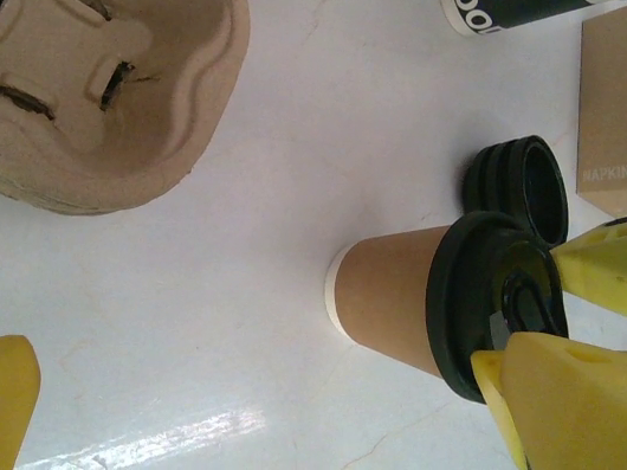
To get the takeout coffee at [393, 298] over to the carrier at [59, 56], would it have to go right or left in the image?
left

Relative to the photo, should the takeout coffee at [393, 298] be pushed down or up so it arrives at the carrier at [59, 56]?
up

